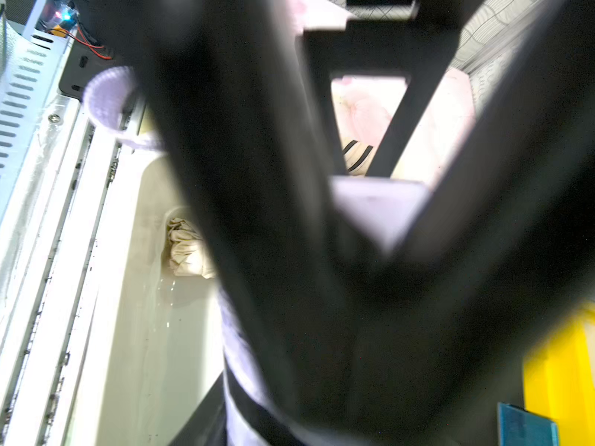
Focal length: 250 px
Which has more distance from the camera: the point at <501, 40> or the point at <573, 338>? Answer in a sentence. The point at <501, 40> is farther.
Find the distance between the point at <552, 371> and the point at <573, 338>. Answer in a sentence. That's roughly 4.3 centimeters.
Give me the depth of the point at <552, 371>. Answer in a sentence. The point at <552, 371> sits about 27.8 centimeters away.
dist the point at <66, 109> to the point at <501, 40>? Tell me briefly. ~89.8 centimeters
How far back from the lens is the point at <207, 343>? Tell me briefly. Roughly 29.4 centimeters from the viewpoint.
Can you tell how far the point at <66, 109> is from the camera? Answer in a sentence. The point at <66, 109> sits about 29.0 centimeters away.
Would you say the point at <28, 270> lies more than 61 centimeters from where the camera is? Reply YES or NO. NO
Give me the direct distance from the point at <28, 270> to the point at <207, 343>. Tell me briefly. ~18.5 centimeters
